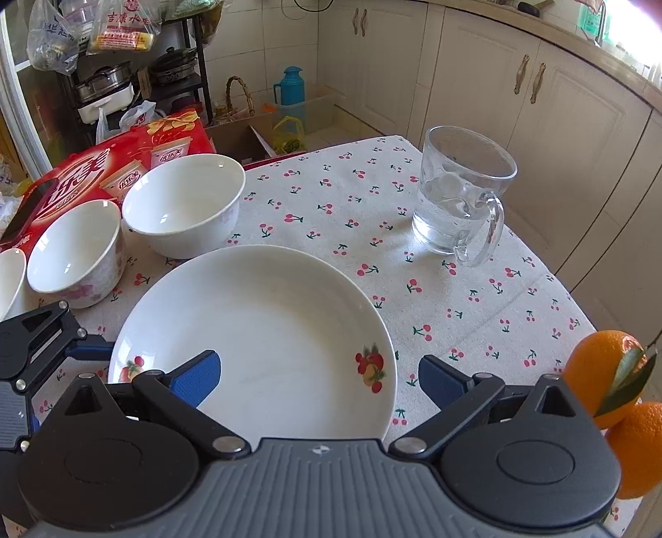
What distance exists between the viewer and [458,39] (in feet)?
2.32

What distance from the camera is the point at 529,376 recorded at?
19.8 centimetres

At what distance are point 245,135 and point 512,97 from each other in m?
0.86

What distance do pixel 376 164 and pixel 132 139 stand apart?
455 mm

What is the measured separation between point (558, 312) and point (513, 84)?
83.8 cm

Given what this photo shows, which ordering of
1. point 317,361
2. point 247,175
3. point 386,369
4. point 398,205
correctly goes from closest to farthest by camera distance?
point 386,369 → point 317,361 → point 398,205 → point 247,175

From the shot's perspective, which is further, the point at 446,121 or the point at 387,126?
the point at 387,126

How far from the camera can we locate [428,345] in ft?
0.70

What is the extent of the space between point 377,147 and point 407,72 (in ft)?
3.11

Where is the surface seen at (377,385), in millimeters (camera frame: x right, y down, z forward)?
(34, 60, 173)

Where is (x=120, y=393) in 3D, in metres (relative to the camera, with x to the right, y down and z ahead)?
(-0.060, 0.033, 0.075)

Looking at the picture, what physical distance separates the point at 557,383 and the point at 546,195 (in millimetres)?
967

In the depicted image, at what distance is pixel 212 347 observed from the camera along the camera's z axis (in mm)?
209

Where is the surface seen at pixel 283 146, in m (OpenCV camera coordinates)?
(-0.158, -0.596, 1.237)

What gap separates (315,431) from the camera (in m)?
0.18

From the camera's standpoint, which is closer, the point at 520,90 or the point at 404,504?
the point at 404,504

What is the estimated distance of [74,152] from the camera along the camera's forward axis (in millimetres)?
888

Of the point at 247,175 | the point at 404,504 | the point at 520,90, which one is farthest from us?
the point at 520,90

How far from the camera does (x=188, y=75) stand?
1048mm

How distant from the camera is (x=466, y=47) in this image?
0.71m

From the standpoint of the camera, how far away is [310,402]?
190mm

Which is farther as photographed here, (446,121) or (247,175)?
(446,121)

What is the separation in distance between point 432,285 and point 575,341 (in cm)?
16.1
